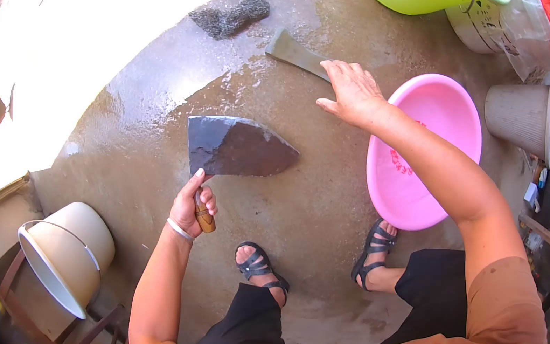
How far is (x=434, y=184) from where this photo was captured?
0.753ft

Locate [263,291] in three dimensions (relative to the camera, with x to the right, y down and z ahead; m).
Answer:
(-0.028, 0.260, 0.416)

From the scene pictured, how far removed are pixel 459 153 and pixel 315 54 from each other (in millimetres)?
341

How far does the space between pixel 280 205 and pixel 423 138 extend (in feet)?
1.252

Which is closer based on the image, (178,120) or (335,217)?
(178,120)

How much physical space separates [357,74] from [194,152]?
0.323 m

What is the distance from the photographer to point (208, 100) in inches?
17.80

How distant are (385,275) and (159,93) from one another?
73.1 centimetres

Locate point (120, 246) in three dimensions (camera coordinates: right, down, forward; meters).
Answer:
(-0.538, 0.264, 0.572)

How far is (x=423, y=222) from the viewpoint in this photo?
0.420 m

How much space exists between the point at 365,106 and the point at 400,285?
378 millimetres

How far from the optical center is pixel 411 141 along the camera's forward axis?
239 mm

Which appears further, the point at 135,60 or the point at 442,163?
the point at 135,60

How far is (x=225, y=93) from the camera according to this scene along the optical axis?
44.7 centimetres

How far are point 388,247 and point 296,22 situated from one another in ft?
2.117

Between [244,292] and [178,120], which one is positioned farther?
[178,120]

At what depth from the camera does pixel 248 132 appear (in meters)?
0.422

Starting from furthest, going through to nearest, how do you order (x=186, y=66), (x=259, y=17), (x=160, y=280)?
(x=186, y=66) > (x=259, y=17) > (x=160, y=280)

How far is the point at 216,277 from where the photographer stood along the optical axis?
0.618 metres

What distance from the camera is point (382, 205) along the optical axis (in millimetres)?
414

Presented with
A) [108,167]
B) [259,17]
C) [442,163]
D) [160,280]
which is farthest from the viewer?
[108,167]

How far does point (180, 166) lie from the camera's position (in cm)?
49.9

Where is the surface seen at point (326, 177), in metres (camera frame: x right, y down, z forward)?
(0.126, 0.013, 0.517)
